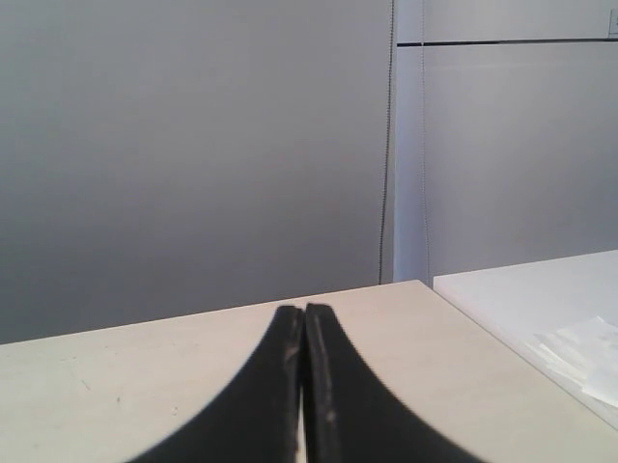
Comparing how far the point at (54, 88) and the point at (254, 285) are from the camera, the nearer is the point at (54, 88).
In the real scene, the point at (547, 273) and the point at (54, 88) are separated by 85.6 cm, point to point.
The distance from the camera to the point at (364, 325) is 63.2 cm.
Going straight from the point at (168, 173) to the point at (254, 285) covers 29.0 cm.
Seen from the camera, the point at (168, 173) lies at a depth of 88.9 cm.
